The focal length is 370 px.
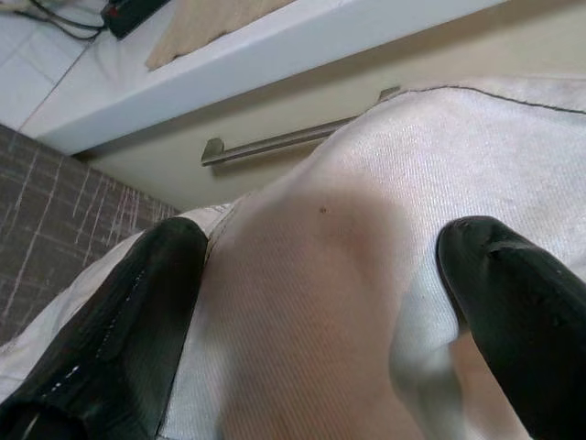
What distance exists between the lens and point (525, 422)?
72mm

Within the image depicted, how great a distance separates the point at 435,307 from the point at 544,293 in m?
0.030

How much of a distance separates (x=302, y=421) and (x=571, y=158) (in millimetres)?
99

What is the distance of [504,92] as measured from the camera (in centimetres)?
11.6

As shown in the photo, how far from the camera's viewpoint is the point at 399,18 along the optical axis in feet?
0.724

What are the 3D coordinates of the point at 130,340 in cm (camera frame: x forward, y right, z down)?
(6.2, -2.7, 2.1)

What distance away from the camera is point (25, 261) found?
354mm

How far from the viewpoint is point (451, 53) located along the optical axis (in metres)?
0.247

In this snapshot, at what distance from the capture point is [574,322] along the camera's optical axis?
0.199ft

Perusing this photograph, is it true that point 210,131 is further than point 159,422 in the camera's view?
Yes

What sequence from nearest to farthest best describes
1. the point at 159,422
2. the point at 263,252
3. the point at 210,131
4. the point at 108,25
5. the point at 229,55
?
the point at 159,422 < the point at 263,252 < the point at 229,55 < the point at 210,131 < the point at 108,25

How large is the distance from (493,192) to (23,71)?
0.560m

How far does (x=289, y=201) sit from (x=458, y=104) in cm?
6.2

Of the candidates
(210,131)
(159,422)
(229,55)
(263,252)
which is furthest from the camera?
(210,131)

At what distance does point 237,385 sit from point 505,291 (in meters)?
0.058

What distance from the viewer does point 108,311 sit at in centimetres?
6.4

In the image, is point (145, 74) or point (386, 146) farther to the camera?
point (145, 74)

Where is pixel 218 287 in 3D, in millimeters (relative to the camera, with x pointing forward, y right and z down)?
(91, -18, 18)

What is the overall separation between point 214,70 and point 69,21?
0.365m

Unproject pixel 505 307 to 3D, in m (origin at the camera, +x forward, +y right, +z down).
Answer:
(0.074, 0.043, 0.019)

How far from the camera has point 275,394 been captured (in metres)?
0.073

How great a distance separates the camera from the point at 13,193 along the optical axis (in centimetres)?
36.0

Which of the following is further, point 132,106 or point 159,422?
point 132,106
